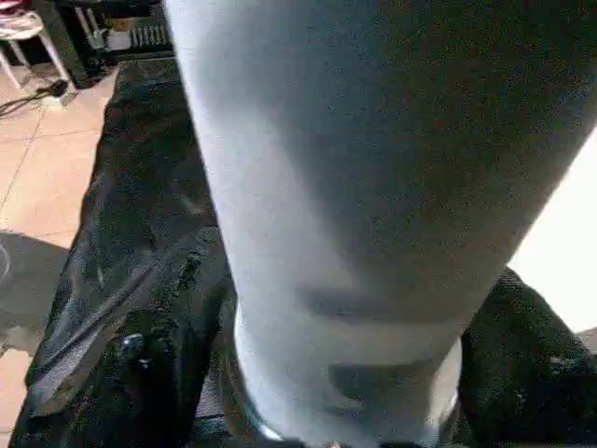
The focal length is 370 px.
Query: From where this photo was taken, how far away is the leg @ [373, 186] in millimetres? If it isn't there, say "NOT_FOUND".
Result: 44 mm
Query: Estimate the distance that separates the spot at [436, 189] and the spot at [274, 52]. In millimetres, please.
Result: 24 mm
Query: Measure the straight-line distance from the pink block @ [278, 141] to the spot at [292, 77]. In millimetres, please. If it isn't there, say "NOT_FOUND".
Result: NOT_FOUND
